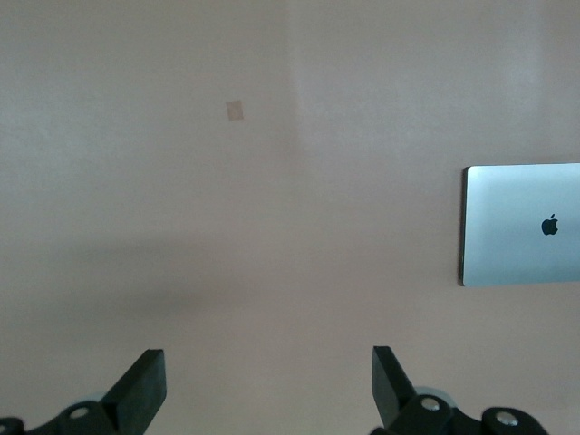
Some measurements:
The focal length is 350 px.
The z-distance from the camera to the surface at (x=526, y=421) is 9.2 centimeters.
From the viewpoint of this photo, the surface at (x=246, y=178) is 56.9 centimeters away.
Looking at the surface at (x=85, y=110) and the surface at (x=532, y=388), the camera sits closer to the surface at (x=85, y=110).
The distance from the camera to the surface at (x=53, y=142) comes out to 54.1 centimeters.
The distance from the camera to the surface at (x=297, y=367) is 62.3 centimeters.
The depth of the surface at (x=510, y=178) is 59.2 centimeters.
